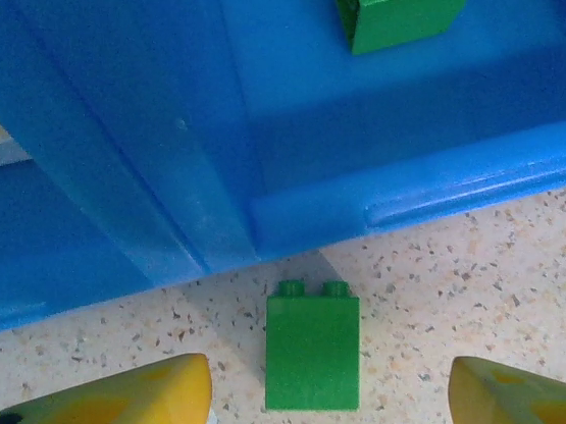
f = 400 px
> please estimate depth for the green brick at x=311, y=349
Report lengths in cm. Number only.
13.3
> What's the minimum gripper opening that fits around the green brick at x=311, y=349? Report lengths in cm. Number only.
3.1
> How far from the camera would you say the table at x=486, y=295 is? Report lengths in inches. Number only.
5.9
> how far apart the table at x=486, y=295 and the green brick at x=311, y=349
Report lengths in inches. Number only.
2.7
